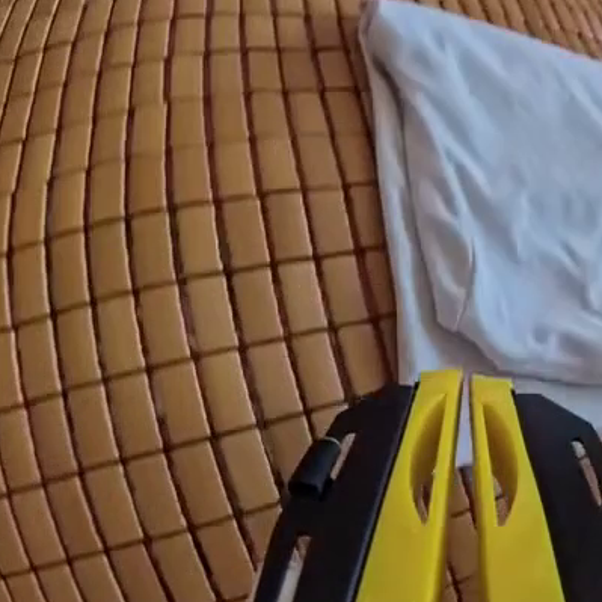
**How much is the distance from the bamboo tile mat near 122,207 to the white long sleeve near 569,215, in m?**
Approx. 0.290 metres.

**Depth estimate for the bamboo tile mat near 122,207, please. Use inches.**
Approx. 9.3 inches.

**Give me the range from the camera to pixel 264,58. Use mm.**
Approx. 274 millimetres.

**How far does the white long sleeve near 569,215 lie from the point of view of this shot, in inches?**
Approx. 10.4 inches.

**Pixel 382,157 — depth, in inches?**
Approx. 10.0 inches.

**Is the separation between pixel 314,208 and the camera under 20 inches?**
Yes.

